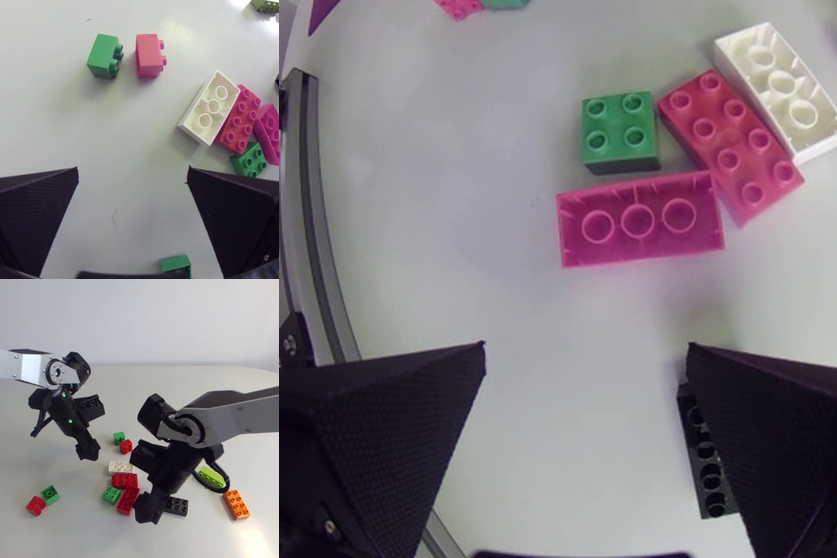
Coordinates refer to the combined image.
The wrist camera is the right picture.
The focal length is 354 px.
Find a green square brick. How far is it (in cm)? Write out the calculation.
Location: (620, 127)
Edges: (581, 136), (656, 130)
Size in pixels = √((656 − 581)² + (136 − 130)²) = 75 px
Physical size ≈ 3.1 cm
Depth = focal length × physical size ÷ size in pixels = 354 × 3.1 ÷ 75 = 14.6 cm
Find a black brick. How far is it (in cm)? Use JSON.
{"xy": [706, 455], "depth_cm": 12.1}
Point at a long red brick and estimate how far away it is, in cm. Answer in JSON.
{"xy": [637, 221], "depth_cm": 13.6}
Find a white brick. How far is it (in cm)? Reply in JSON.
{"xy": [782, 90], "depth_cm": 12.0}
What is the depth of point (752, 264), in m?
0.140
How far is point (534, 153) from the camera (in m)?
0.172
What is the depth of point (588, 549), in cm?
15.0
